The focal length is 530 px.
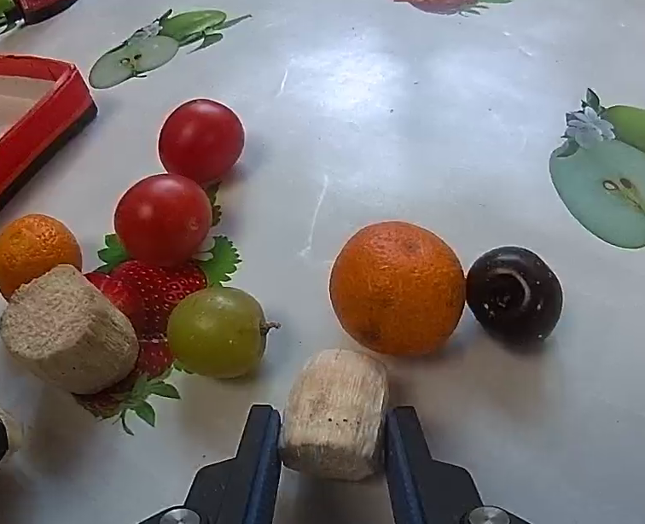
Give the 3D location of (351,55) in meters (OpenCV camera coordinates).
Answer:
(0.014, -0.102, 0.245)

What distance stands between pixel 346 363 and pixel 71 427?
9.0cm

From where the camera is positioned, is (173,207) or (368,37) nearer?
(173,207)

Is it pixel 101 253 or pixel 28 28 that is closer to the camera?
pixel 101 253

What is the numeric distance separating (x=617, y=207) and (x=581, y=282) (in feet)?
0.128

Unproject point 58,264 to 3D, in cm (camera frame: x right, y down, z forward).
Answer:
(-8.8, 0.0, 16.0)

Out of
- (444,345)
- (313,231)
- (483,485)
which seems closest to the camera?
(483,485)

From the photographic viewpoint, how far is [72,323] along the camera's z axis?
0.135 metres

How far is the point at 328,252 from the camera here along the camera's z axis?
0.561 ft

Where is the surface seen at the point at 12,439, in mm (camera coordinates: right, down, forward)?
(-85, 48, 120)

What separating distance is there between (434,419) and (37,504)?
119 mm

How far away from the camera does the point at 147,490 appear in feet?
0.422

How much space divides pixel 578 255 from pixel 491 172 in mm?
46

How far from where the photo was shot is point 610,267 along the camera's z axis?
6.00 inches

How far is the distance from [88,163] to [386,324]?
6.61 inches

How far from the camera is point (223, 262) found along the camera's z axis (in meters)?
0.174

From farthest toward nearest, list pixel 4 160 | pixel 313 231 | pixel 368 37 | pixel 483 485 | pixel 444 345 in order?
pixel 368 37, pixel 4 160, pixel 313 231, pixel 444 345, pixel 483 485

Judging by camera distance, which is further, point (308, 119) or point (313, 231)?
point (308, 119)

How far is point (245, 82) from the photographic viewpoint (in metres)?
0.243

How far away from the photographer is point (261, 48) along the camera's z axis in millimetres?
263

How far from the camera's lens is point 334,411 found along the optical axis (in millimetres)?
115

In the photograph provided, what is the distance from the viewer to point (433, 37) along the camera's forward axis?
249 mm

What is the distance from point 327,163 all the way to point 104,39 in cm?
22.0
